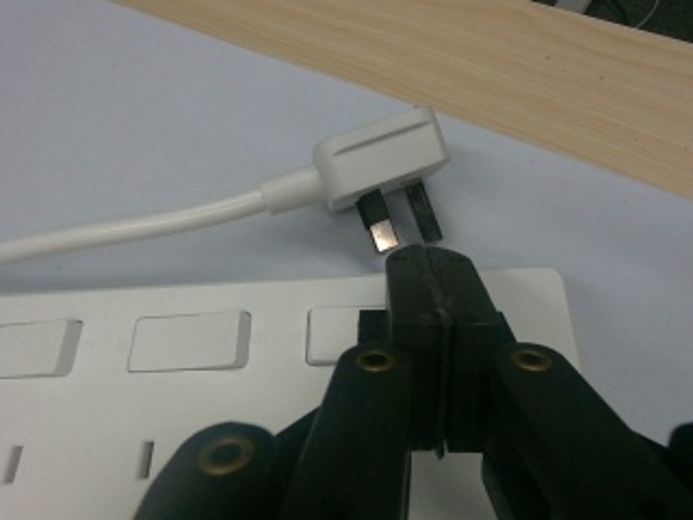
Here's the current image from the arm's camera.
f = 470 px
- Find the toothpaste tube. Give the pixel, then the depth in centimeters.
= Toothpaste tube not found
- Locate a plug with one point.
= (377,163)
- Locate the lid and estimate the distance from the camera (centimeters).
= Lid not visible
